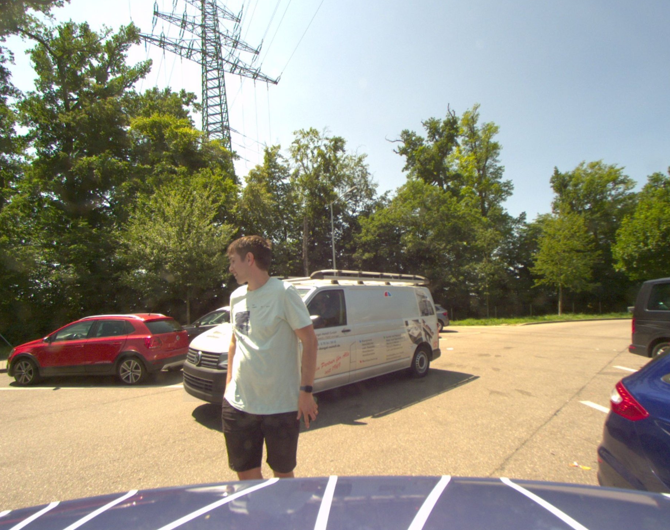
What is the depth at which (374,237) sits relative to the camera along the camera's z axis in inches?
1085

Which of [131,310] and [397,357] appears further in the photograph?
[131,310]

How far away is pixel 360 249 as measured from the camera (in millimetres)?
27232

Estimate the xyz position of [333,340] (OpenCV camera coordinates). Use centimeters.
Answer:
(0, 116, 497)

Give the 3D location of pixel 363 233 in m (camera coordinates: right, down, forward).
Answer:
(2.45, -2.49, 28.32)

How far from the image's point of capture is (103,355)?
6667mm

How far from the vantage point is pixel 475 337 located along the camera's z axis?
48.4 feet

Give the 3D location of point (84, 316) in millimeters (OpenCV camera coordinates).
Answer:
(-14882, 3095, 19628)

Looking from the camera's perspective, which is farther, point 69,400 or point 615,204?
point 615,204

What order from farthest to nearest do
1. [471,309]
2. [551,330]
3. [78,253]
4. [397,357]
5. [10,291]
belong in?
[471,309], [78,253], [551,330], [10,291], [397,357]

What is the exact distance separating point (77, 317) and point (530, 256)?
1507 inches

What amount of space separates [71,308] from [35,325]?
205cm

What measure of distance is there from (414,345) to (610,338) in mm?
12215

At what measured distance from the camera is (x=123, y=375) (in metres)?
6.55

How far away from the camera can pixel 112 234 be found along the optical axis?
2126cm

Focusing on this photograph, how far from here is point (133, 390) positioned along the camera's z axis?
6515 millimetres

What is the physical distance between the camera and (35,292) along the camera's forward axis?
18585 millimetres

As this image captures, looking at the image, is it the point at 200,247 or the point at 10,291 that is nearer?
the point at 10,291

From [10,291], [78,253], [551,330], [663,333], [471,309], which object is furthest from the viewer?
[471,309]

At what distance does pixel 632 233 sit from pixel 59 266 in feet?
141

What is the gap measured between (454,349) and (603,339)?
6856 mm

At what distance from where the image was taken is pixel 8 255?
525 inches

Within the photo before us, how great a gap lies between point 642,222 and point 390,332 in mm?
30290
